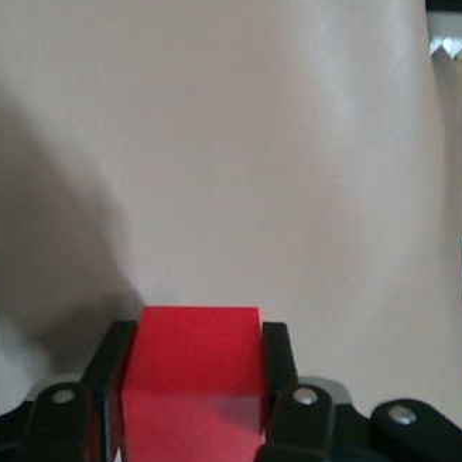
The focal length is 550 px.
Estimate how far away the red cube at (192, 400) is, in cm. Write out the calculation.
Actual size ≈ 3.4 cm
Endpoints: (120, 400), (266, 400)
Size in pixels = 266 - 120 = 146 px
Distance = focal length · actual size / size in pixels = 550 · 3.4 / 146 = 12.8 cm
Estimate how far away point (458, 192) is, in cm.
37.6
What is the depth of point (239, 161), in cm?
22.1
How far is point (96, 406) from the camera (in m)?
0.120
